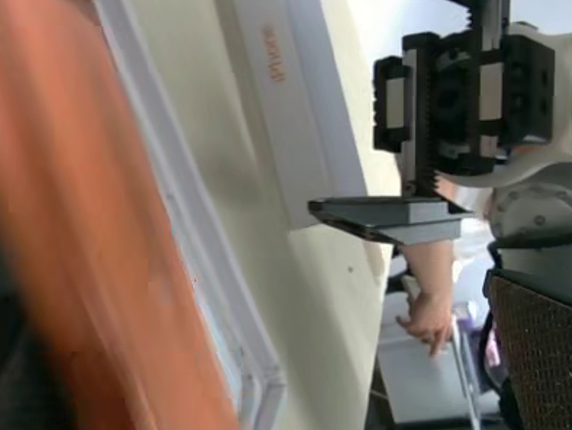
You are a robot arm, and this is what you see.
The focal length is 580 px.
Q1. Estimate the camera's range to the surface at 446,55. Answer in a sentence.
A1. Seen from the camera, the surface at 446,55 lies at a depth of 9.1 inches.

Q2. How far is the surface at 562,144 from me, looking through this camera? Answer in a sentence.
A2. The range from the camera to the surface at 562,144 is 8.4 inches.

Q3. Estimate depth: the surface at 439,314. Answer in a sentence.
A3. The surface at 439,314 has a depth from the camera of 38.1 inches.

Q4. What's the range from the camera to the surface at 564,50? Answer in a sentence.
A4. In camera coordinates, the surface at 564,50 has a depth of 8.4 inches.

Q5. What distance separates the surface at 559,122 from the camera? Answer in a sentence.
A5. The surface at 559,122 lies at roughly 8.4 inches from the camera.

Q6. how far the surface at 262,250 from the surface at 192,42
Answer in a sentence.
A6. Taking depth into account, the surface at 262,250 and the surface at 192,42 are 4.1 inches apart.

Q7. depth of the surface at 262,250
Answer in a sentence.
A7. From where the picture was taken, the surface at 262,250 is about 10.9 inches away.

